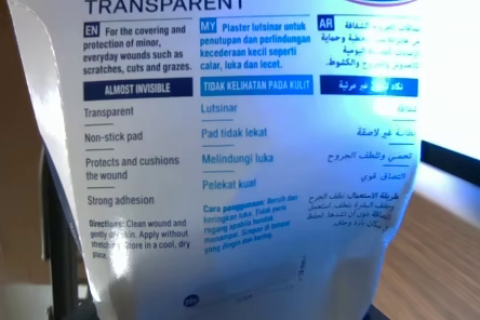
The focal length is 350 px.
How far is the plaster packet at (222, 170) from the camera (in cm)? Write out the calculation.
Real size: about 7.1 cm
Endpoints: (52, 170), (415, 170)
Size in pixels = 415 - 52 = 363 px
Distance = focal length * real size / size in pixels = 350 * 7.1 / 363 = 6.8 cm
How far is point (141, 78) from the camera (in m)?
0.064
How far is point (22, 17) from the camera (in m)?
0.063
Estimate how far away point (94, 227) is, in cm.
6.6
